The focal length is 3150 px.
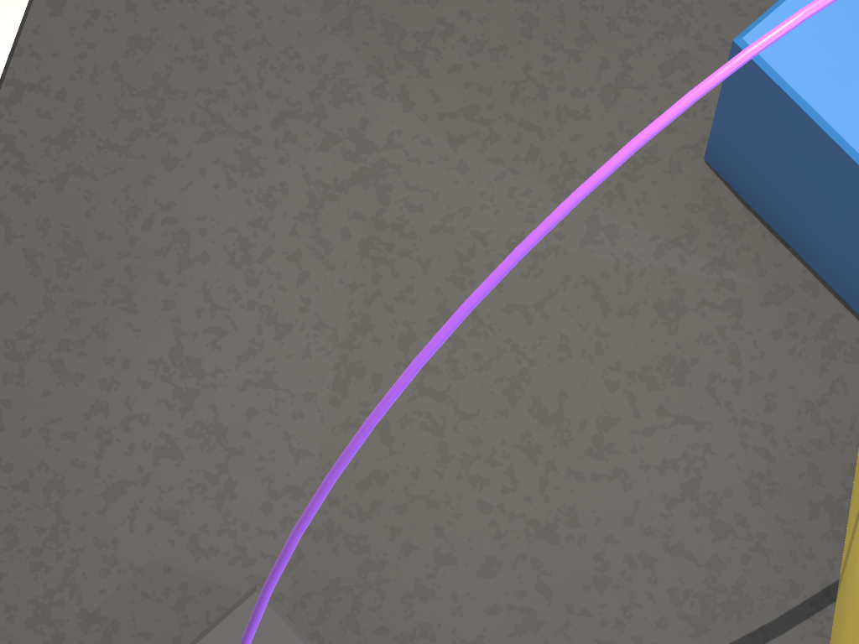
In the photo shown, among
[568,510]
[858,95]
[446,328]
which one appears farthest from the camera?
[568,510]

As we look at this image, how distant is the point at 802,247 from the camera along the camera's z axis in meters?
1.083

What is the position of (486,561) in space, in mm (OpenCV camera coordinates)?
(19, 81, 1060)

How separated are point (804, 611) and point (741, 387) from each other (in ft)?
0.263

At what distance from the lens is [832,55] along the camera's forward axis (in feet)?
3.258

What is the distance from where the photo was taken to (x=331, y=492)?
1067mm

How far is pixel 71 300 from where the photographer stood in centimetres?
108.7

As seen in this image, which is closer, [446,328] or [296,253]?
[446,328]

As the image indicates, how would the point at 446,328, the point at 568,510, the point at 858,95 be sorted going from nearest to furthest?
the point at 446,328 → the point at 858,95 → the point at 568,510

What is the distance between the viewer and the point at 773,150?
1038 mm

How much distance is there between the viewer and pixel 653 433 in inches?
42.27

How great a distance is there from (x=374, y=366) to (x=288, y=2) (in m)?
0.138

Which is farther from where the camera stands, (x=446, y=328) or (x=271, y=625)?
(x=271, y=625)

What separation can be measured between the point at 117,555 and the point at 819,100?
281 mm

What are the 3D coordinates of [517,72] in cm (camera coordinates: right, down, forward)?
(3.1, -8.8, 111.2)

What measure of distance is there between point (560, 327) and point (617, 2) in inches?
4.83

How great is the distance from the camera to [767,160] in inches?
41.29

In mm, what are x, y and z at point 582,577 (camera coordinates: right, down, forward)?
(51, 86, 1059)

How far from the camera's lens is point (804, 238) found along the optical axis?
3.525 ft

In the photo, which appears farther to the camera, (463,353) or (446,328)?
(463,353)

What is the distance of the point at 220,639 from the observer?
1.025 metres

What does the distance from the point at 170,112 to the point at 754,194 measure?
0.206 m

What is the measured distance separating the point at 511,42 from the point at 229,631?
238 mm
